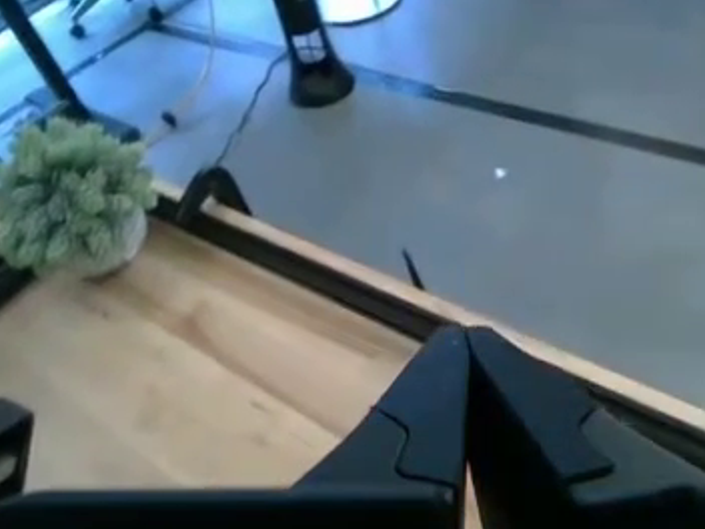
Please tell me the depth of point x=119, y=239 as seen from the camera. About 611 mm
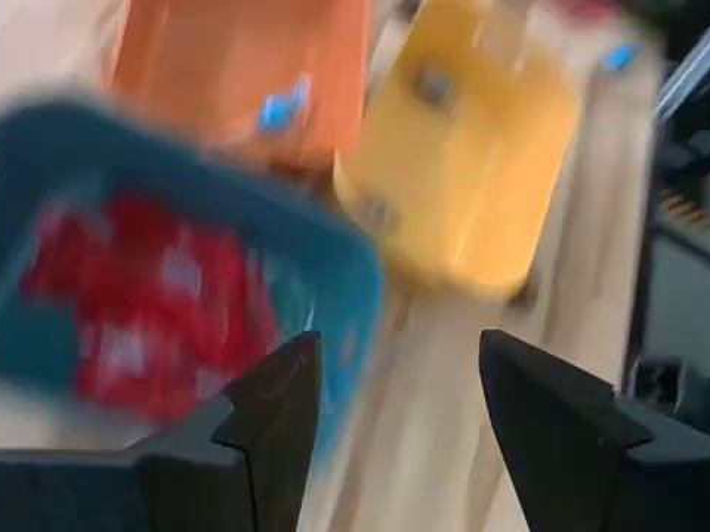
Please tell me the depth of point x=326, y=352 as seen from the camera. About 293 mm
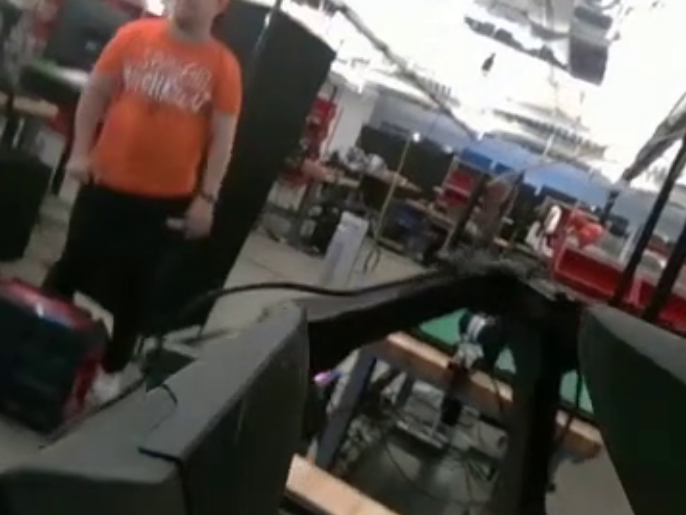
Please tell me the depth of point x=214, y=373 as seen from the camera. About 79 mm
